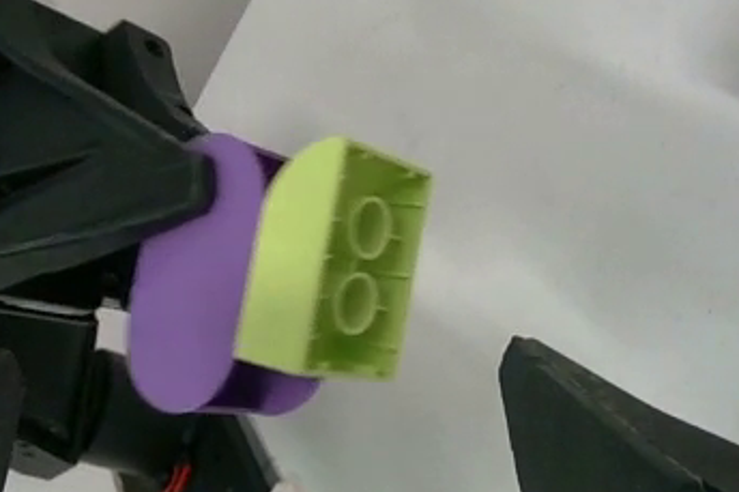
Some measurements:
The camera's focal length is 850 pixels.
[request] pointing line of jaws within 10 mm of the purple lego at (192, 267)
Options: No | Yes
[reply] No
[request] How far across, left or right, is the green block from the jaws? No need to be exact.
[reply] 12 mm to the right
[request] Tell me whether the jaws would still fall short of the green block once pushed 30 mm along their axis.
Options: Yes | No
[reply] No
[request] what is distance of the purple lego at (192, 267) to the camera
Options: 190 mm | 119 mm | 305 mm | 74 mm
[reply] 190 mm
